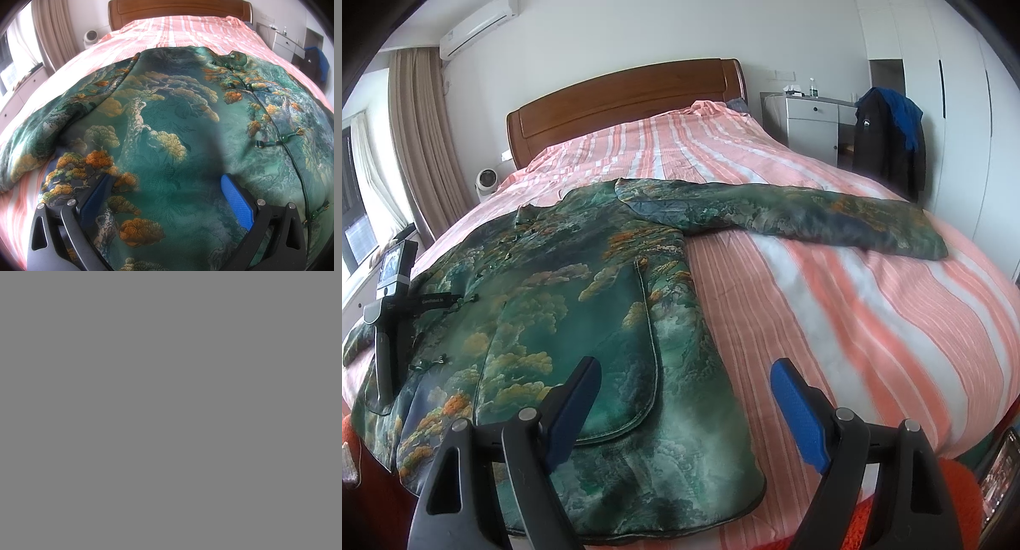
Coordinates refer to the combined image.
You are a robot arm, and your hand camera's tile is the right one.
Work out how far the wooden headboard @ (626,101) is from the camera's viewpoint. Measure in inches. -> 57.9 inches
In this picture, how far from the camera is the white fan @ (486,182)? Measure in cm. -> 166.5 centimeters
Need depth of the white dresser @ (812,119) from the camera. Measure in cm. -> 131.0 centimeters
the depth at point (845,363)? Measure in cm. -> 13.5 centimeters
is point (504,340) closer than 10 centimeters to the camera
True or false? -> False
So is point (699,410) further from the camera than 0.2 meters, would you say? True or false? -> False
